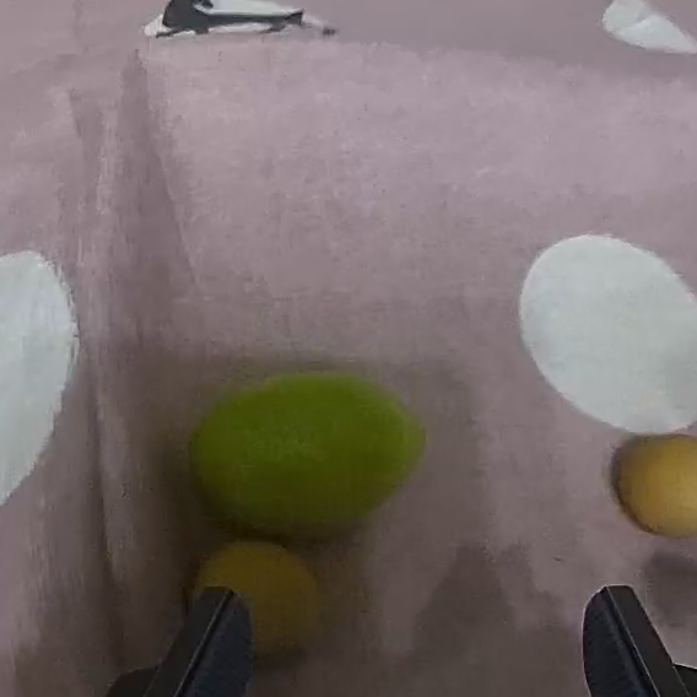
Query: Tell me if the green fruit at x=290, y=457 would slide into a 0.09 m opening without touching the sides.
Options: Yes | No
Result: Yes
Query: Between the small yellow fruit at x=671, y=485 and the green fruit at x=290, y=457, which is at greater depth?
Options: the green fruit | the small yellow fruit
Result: the small yellow fruit
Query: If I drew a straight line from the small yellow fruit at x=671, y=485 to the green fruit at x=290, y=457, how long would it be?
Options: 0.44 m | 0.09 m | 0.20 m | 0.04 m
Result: 0.09 m
